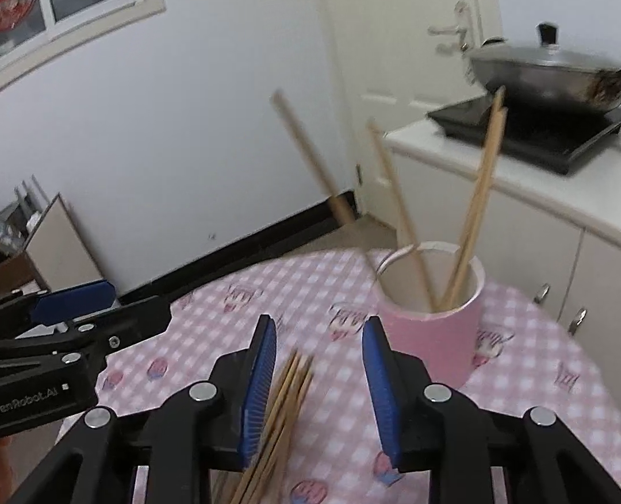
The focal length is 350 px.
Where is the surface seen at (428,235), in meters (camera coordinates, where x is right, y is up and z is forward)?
(0.218, 0.030, 0.636)

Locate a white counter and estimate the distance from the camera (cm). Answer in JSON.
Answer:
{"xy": [605, 207], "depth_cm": 31.2}

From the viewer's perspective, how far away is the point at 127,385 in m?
0.357

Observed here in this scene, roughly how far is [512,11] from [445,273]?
833 mm

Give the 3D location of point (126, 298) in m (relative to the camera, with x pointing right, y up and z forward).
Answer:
(-0.943, -0.246, 1.650)

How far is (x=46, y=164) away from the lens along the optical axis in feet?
3.958

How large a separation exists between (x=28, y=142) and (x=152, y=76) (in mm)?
631

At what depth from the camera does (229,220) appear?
173.0 cm

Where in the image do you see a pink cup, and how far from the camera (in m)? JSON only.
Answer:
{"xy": [433, 334], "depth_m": 0.225}

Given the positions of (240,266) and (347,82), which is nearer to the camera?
(347,82)

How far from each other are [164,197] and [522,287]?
1.485 meters

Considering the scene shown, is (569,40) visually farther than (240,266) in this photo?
No

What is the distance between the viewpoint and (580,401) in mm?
219

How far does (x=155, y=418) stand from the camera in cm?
6.7

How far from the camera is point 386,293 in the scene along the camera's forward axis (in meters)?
0.265

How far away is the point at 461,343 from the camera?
0.781 ft

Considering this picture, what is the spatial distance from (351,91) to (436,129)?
3.390 feet

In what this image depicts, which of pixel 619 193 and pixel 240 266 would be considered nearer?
pixel 619 193

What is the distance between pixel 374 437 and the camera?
10.27 inches

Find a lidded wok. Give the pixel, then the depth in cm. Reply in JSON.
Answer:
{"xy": [549, 76], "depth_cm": 37.5}
